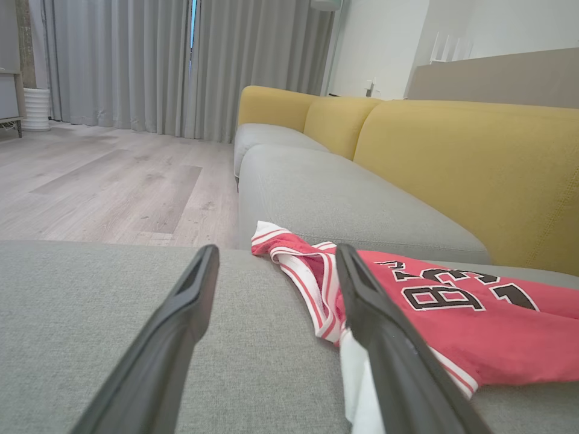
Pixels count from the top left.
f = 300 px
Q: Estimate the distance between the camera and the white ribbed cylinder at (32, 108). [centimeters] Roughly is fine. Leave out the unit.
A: 238
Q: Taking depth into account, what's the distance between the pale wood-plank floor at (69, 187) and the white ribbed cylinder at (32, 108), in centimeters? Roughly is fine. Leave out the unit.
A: 163
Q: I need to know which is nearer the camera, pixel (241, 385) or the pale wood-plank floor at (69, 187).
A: pixel (241, 385)
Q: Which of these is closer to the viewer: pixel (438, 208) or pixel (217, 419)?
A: pixel (217, 419)
